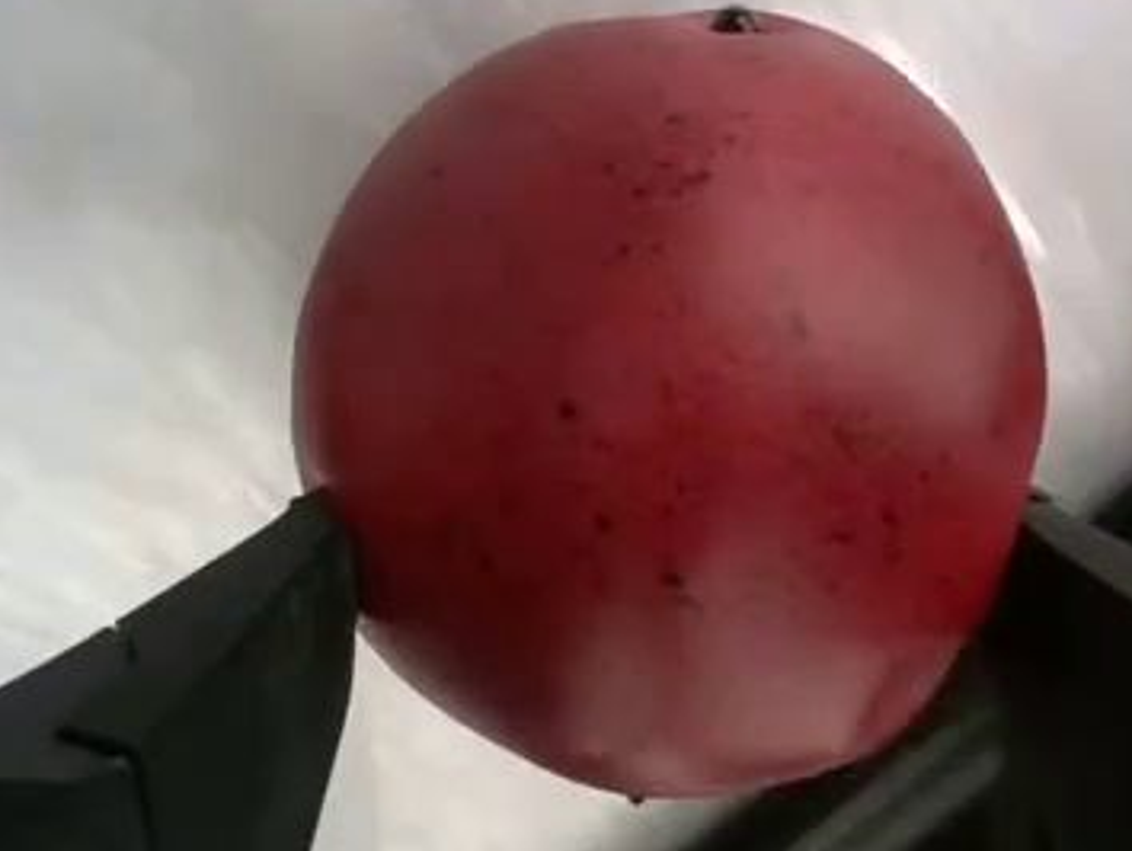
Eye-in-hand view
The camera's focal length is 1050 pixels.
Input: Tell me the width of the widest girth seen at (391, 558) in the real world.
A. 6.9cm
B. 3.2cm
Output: A.
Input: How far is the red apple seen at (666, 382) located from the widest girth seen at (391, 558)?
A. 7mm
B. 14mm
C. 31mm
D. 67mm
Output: C.
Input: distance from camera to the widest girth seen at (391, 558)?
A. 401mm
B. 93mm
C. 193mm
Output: B.
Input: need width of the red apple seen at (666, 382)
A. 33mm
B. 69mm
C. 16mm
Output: B.
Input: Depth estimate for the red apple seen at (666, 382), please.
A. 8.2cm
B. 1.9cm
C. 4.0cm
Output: A.
